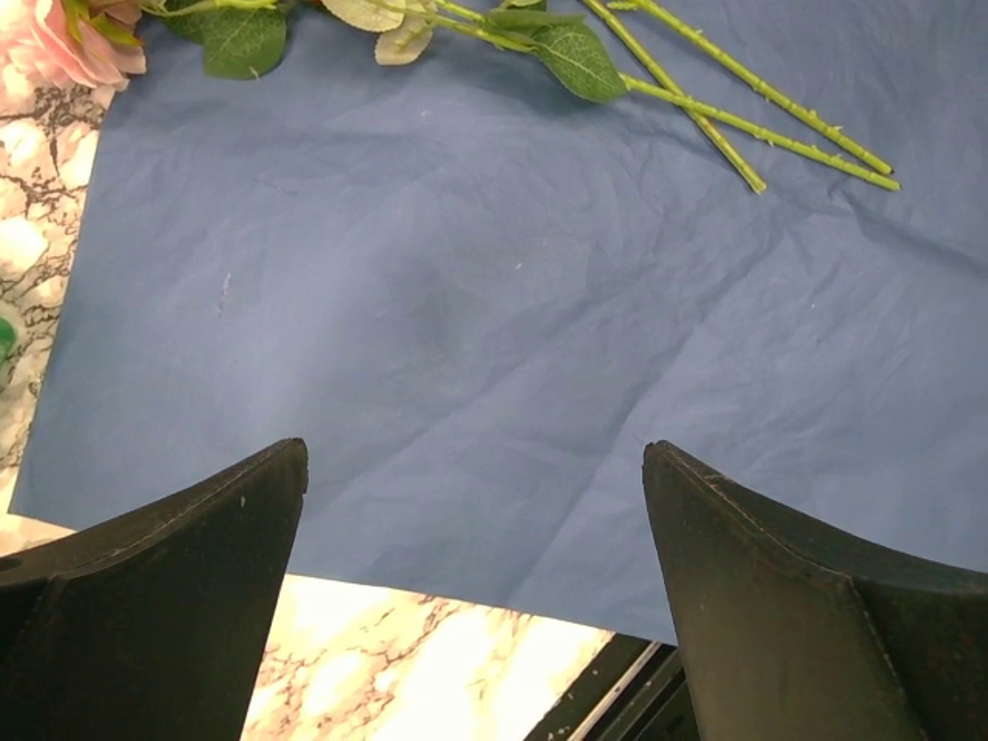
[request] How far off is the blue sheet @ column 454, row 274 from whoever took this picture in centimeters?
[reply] approx. 30.3 centimeters
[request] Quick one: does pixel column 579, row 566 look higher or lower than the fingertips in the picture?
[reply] lower
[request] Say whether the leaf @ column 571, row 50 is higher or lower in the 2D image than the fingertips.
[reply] higher
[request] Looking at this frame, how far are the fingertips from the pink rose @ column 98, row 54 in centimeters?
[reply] approx. 22.7 centimeters
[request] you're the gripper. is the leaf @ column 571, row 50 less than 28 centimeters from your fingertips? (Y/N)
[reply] Y
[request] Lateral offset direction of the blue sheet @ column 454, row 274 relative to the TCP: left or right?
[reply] left
